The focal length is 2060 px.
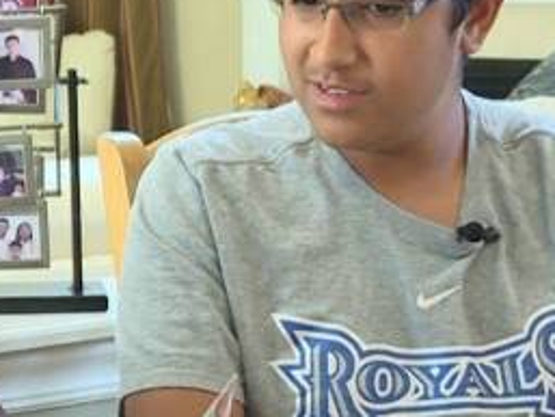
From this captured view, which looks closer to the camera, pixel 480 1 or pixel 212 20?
pixel 480 1

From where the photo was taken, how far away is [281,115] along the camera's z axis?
175 centimetres

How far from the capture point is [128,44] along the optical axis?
6.47 m

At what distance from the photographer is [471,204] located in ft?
5.54

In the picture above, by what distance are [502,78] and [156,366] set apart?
384 cm

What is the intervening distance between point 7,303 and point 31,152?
0.19 meters

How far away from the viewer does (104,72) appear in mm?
6321

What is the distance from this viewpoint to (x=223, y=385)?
1.59 metres

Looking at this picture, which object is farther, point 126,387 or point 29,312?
point 29,312

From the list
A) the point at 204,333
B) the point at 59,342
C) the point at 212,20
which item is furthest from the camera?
the point at 212,20

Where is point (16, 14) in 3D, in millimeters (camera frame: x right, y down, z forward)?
(-286, -214, 2249)

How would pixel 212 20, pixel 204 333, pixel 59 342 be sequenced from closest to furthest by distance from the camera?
pixel 204 333 → pixel 59 342 → pixel 212 20

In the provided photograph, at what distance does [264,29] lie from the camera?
6166mm

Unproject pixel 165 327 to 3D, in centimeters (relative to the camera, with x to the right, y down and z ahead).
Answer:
(-9, 9, 162)

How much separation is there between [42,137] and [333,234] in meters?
1.19

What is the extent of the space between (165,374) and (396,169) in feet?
0.86

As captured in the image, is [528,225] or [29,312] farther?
[29,312]

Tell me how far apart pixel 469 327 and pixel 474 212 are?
96 mm

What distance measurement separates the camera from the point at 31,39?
7.39ft

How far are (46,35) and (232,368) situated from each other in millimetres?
743

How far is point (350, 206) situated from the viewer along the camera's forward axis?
1676mm

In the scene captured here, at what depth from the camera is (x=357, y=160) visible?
1700mm

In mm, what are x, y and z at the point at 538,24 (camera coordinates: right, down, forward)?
(666, -469, 5391)
